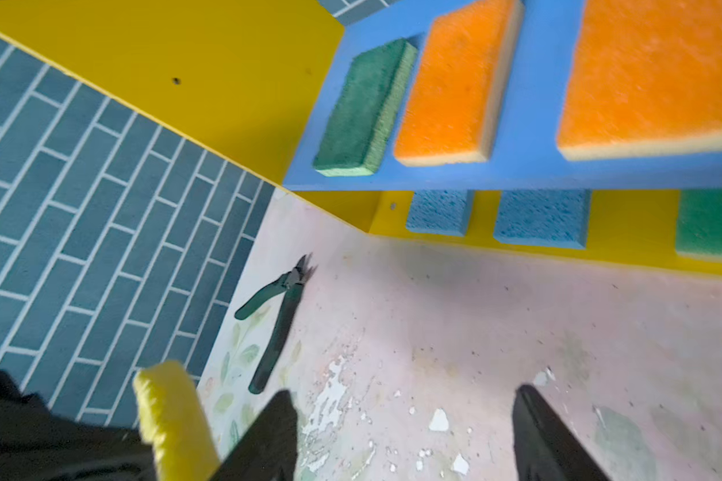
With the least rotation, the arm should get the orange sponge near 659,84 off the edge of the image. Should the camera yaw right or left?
left
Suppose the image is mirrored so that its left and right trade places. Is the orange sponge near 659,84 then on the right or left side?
left
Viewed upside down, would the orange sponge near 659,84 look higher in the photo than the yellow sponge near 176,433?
no
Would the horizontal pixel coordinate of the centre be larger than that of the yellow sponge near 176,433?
yes
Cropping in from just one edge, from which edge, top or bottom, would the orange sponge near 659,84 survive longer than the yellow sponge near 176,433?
bottom
